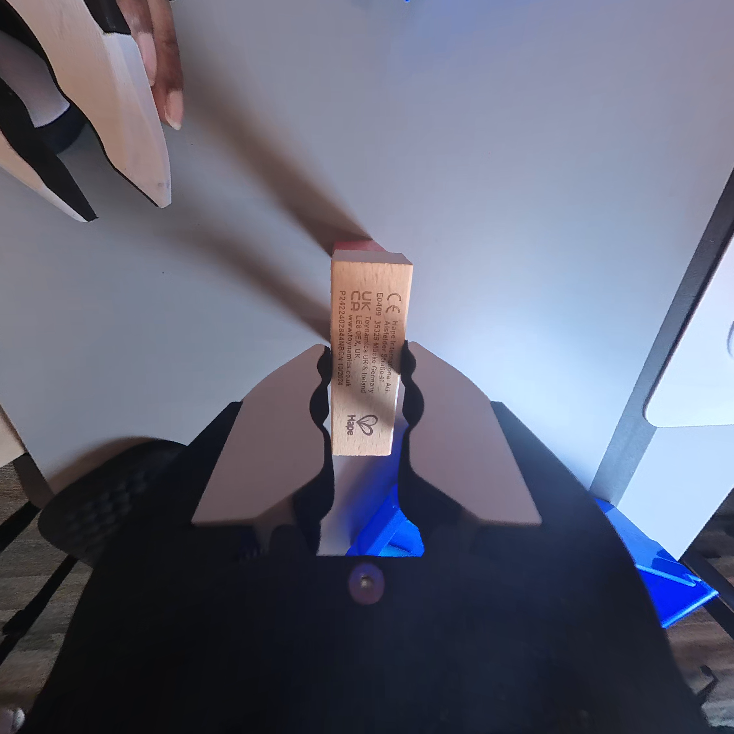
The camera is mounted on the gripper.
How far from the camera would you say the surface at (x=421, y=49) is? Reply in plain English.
I'd say 17.7 cm.

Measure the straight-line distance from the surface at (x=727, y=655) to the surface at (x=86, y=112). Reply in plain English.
Approximately 454.0 cm.

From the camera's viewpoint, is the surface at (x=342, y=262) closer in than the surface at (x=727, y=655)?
yes

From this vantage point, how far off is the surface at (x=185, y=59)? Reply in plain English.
Roughly 17.1 cm from the viewpoint.

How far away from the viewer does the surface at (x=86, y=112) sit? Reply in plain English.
The depth is 11.0 cm.

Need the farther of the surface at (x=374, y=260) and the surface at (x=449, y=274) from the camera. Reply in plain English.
The surface at (x=449, y=274) is further.

